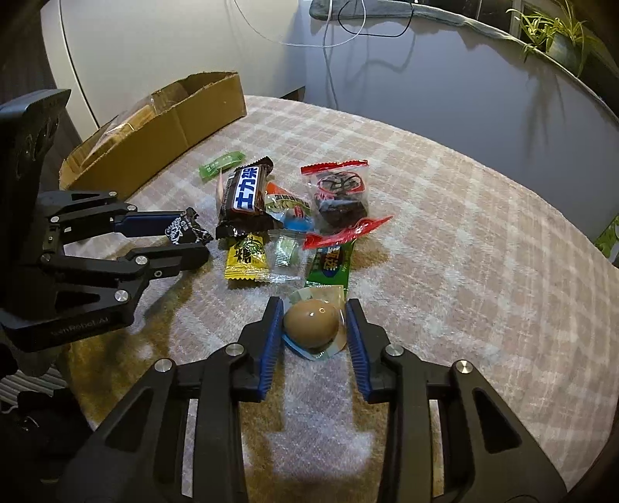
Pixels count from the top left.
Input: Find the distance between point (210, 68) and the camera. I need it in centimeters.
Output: That's 39.1 centimeters.
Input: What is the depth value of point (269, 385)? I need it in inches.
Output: I'd estimate 2.9 inches.
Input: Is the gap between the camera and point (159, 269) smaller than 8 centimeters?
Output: no
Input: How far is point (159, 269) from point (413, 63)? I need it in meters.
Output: roughly 0.686 meters
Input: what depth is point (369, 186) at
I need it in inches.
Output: It's roughly 7.4 inches from the lens.
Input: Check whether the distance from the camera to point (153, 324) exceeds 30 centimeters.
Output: no
